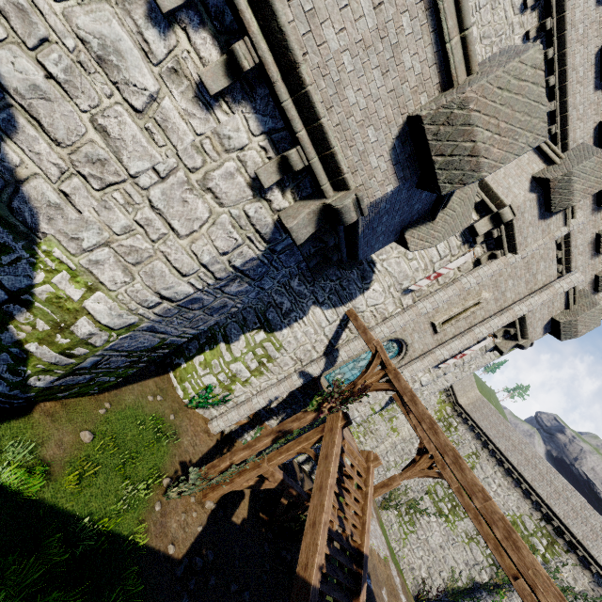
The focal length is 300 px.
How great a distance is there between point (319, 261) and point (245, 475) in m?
7.55

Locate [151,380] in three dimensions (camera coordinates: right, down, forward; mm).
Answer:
(-5603, 2987, 11312)

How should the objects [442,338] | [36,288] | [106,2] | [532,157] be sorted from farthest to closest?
1. [442,338]
2. [532,157]
3. [36,288]
4. [106,2]

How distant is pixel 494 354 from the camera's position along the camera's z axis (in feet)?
66.6

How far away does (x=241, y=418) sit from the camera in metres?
12.7

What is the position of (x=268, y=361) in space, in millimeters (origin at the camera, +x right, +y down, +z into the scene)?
(-1327, 2482, 12312)

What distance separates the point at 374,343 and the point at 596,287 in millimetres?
19179

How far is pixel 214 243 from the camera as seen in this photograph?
5625 mm

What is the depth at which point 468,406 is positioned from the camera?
34062 millimetres

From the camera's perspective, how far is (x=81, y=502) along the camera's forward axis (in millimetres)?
6848

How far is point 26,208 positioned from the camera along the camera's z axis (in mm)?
4762

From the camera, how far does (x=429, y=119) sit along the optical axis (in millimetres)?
4535

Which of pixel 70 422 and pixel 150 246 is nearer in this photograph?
pixel 150 246

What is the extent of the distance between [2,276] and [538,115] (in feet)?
29.9

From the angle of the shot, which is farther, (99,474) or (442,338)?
(442,338)

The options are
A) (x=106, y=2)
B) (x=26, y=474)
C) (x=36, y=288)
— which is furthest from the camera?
(x=26, y=474)

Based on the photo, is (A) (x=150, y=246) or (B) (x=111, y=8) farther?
(A) (x=150, y=246)

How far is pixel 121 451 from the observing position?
8.52 metres

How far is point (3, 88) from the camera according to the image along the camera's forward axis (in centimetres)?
408

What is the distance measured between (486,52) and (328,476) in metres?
16.5

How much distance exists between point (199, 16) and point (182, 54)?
20.6 inches

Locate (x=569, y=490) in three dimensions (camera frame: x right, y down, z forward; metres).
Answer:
(22.50, 15.88, 25.22)

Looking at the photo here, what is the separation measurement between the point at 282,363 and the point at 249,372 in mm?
1400
